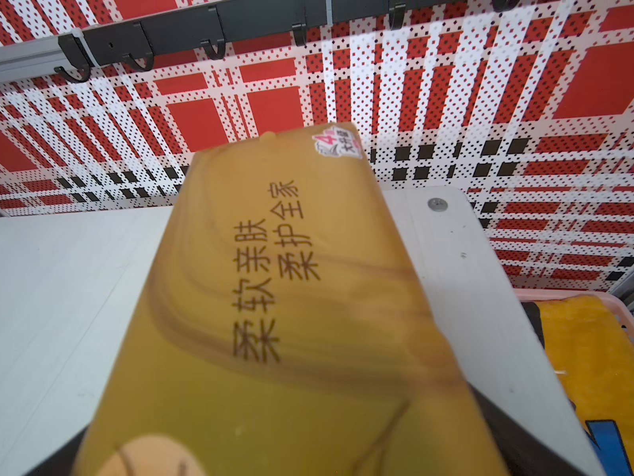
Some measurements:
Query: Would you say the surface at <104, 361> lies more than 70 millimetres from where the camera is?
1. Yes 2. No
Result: 1
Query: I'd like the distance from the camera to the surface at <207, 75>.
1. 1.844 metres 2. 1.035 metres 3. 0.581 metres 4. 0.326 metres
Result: 4
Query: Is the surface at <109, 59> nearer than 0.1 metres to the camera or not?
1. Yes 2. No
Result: 2
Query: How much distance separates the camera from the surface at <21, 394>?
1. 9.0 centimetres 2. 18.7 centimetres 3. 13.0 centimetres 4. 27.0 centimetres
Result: 3
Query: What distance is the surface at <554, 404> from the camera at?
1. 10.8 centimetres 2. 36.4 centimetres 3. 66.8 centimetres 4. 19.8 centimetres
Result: 1
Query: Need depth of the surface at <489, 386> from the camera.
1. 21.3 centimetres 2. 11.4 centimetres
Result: 2
